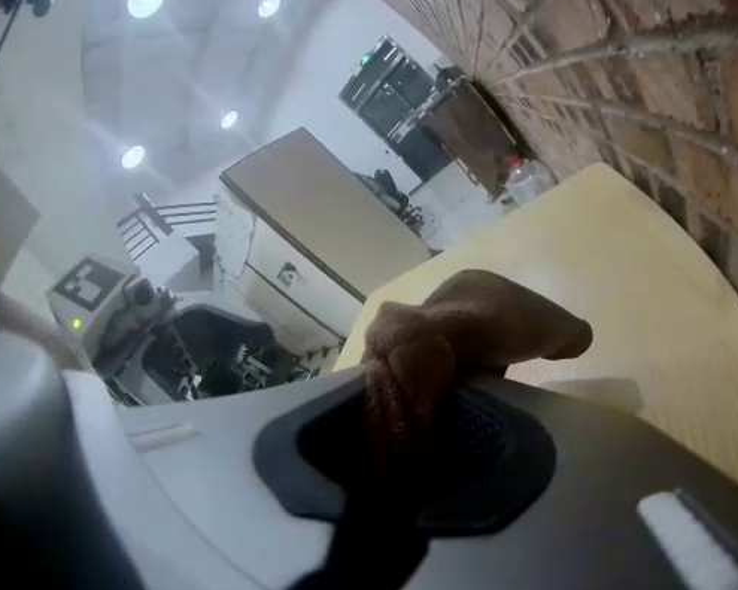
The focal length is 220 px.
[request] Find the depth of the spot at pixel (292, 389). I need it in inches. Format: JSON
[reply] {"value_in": 3}
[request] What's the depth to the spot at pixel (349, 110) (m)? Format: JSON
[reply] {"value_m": 3.80}
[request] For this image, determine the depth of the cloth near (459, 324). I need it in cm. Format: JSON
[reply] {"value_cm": 10}
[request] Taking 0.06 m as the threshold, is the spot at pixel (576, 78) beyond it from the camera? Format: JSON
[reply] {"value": true}
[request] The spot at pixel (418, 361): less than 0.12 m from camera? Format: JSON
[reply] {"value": true}
